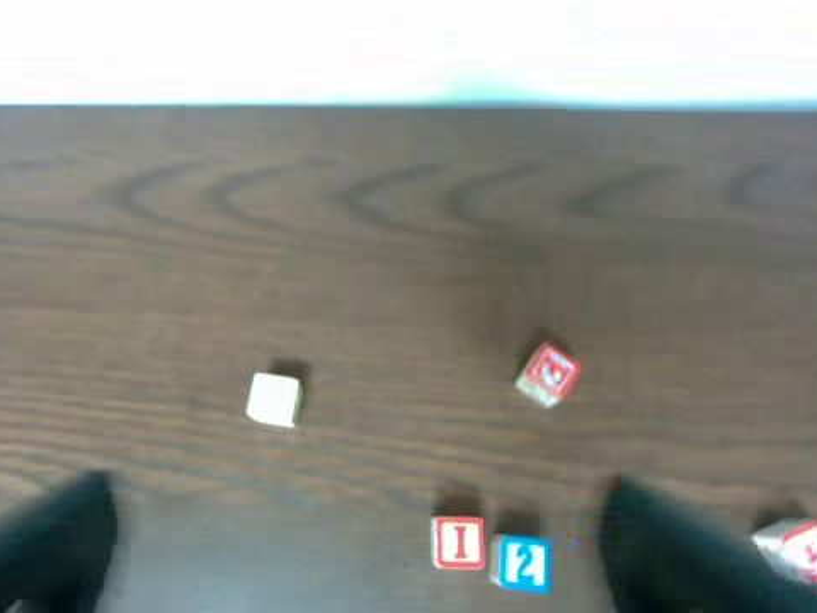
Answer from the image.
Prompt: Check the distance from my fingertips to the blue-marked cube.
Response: 30.3 centimetres

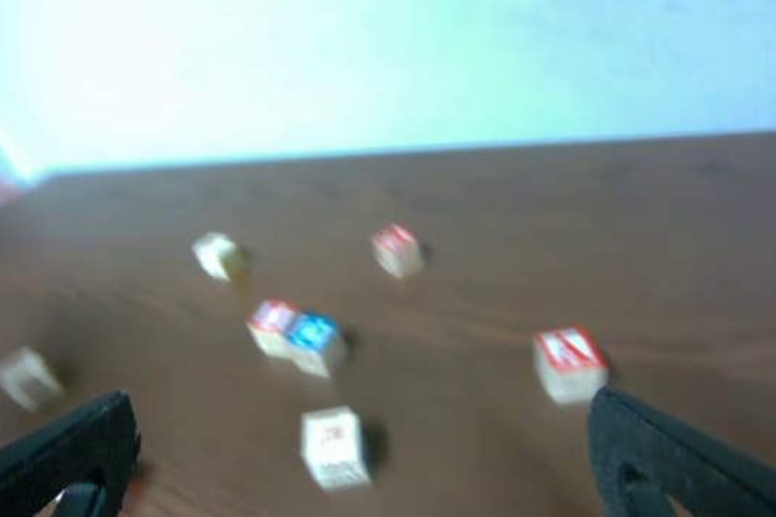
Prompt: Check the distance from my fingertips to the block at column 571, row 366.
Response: 22.1 centimetres

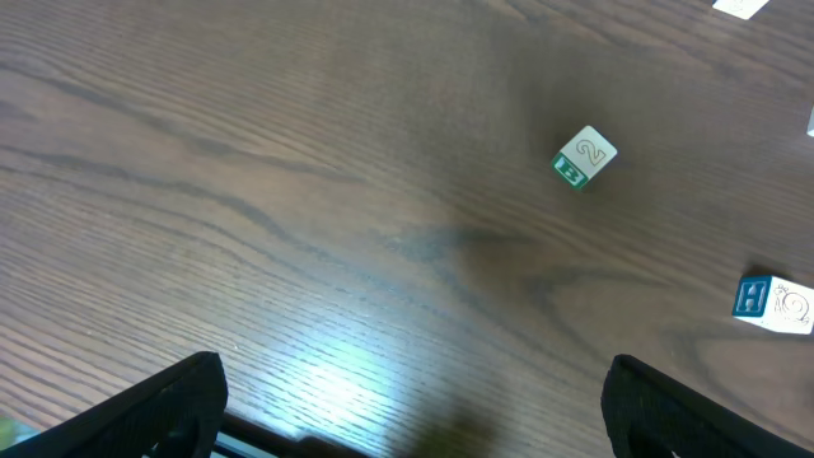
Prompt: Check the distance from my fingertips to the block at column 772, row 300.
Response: 29.7 centimetres

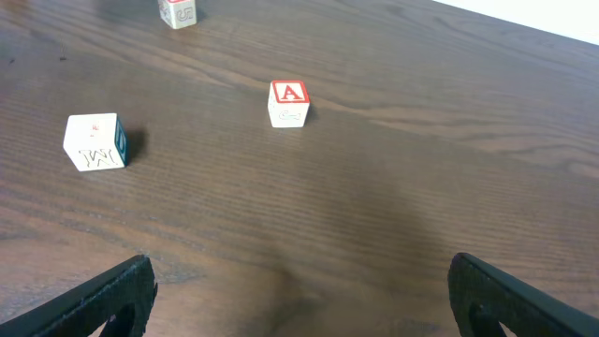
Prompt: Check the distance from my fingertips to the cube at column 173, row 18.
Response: 33.4 centimetres

